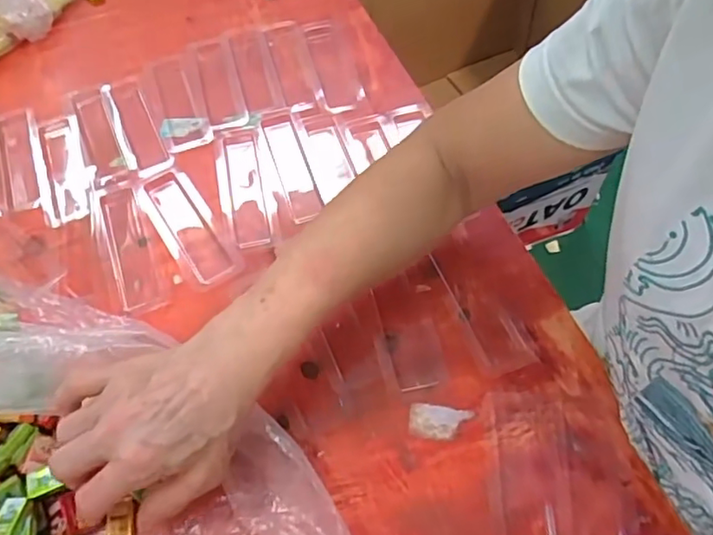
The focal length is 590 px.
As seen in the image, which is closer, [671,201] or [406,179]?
[671,201]

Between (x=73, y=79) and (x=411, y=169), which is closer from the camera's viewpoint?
(x=411, y=169)

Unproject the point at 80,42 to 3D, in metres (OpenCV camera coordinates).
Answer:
(-0.311, -0.253, 0.638)

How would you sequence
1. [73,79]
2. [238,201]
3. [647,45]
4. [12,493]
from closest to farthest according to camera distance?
1. [647,45]
2. [12,493]
3. [238,201]
4. [73,79]

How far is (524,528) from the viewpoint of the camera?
387mm

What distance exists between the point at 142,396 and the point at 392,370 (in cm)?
17.9

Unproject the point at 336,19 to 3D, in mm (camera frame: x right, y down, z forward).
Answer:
(-22, -272, 631)

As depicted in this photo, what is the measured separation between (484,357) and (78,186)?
383 mm

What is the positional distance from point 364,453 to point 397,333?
9.2 cm

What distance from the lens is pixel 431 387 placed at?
42.8 cm

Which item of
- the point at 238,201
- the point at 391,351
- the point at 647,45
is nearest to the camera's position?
the point at 647,45

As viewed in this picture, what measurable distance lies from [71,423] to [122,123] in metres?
0.332

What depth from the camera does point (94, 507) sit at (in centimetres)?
34.1

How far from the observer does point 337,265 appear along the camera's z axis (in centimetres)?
38.3

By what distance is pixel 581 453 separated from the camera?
0.408 m

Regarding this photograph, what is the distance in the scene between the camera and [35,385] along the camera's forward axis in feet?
1.237

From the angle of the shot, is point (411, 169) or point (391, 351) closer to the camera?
point (411, 169)

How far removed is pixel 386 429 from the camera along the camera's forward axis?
42.1 centimetres

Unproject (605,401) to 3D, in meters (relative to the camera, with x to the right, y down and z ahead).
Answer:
(0.171, 0.092, 0.419)

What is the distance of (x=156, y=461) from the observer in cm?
33.2

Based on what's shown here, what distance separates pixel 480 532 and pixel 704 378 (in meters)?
0.171

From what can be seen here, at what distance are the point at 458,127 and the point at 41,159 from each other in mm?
400

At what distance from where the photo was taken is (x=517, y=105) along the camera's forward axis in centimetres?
37.2
